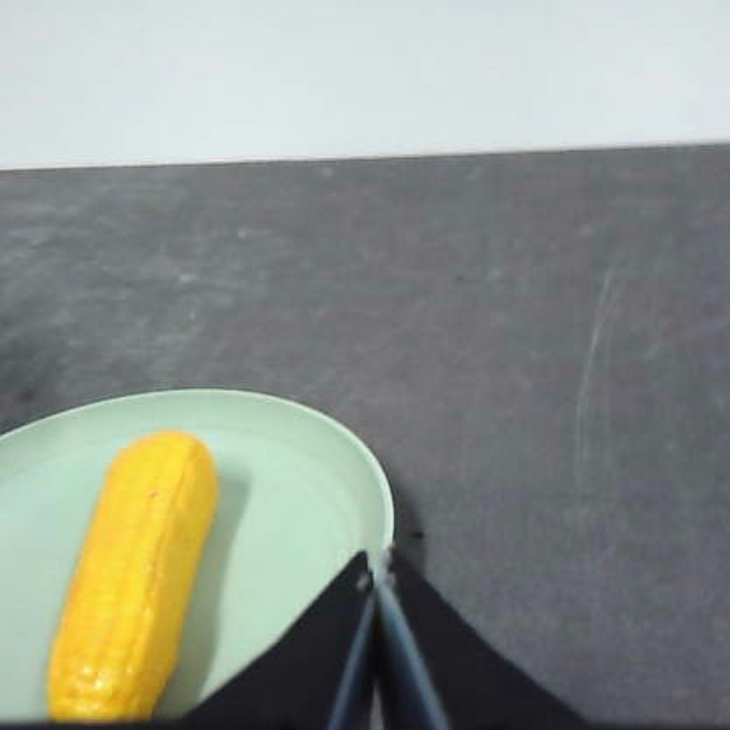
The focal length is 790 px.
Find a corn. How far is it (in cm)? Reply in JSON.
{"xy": [116, 643], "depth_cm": 23.5}
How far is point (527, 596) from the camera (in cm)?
28.5
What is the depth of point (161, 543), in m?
0.269
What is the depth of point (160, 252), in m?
0.596
